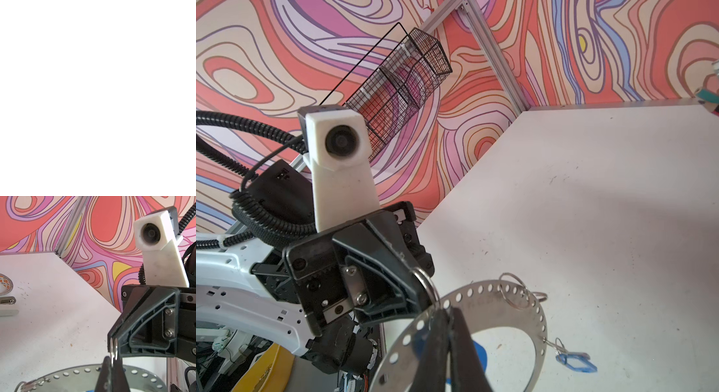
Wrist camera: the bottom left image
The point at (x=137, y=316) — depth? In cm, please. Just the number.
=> 12.4
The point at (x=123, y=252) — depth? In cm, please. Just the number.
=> 68.3
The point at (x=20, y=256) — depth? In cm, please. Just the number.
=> 59.4
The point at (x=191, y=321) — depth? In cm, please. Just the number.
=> 14.5
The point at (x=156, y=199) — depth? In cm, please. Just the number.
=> 56.5
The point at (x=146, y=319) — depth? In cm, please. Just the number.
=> 12.6
